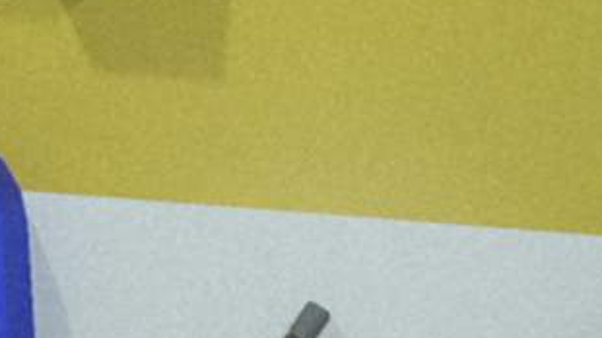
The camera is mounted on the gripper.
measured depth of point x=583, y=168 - 8.4 inches.
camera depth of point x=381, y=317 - 8.3 inches.
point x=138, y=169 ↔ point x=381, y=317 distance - 3.0 inches.
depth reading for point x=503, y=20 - 8.7 inches.
